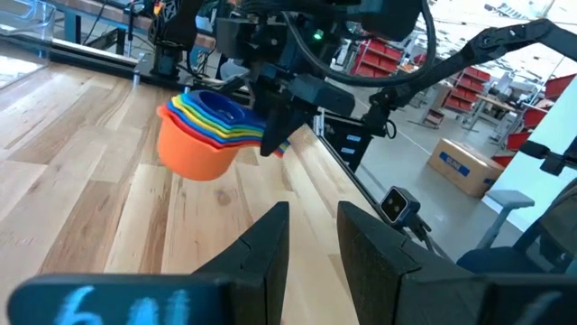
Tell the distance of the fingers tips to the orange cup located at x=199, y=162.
About 20.6 cm from the orange cup located at x=199, y=162.
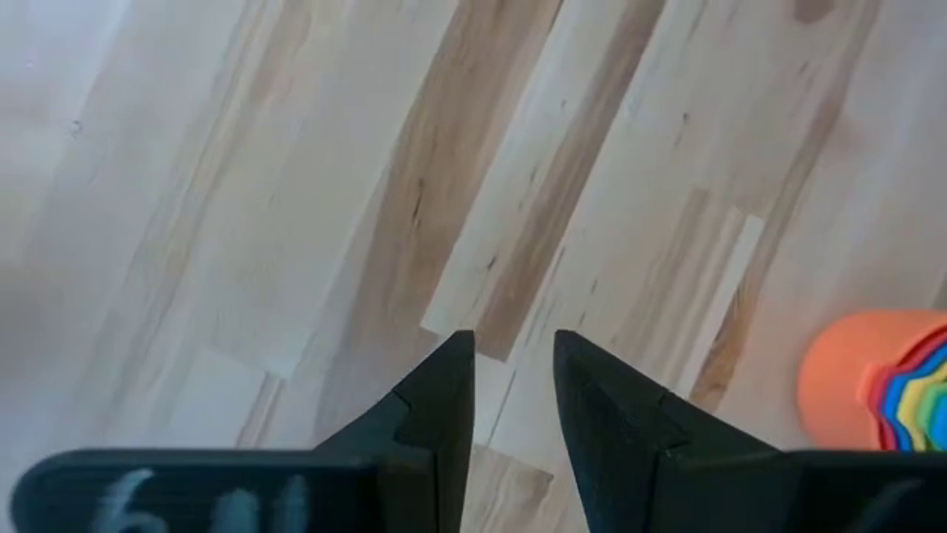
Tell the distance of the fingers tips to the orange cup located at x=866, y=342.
About 17.2 cm from the orange cup located at x=866, y=342.
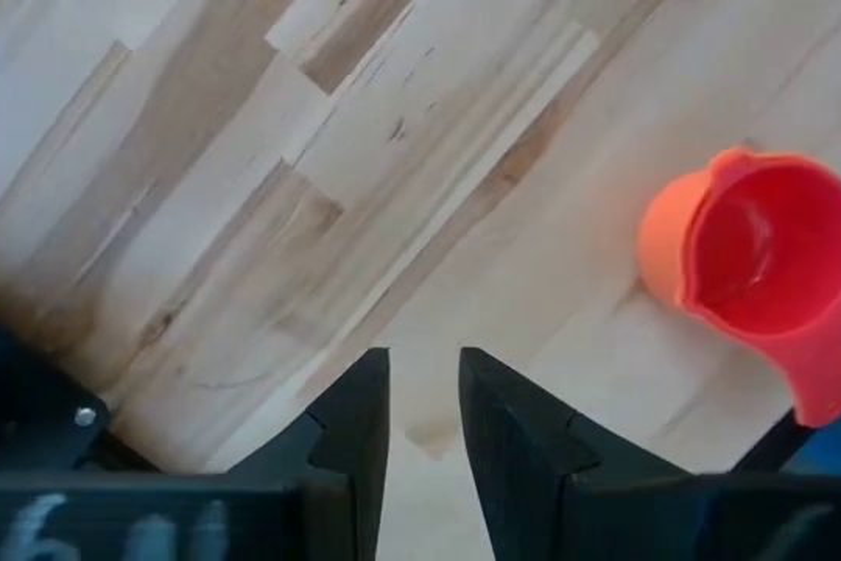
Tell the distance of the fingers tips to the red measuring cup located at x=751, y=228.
About 24.6 cm from the red measuring cup located at x=751, y=228.
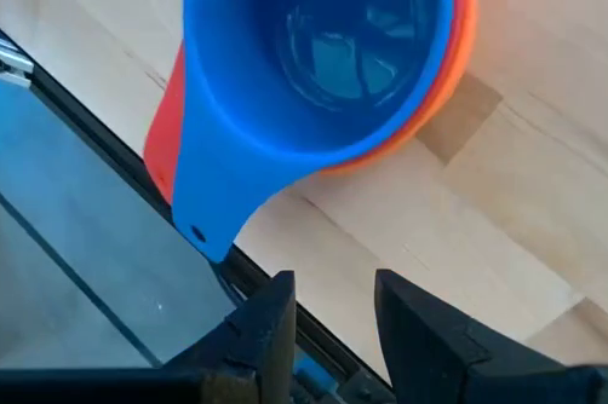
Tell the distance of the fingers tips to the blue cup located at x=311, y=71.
About 8.8 cm from the blue cup located at x=311, y=71.
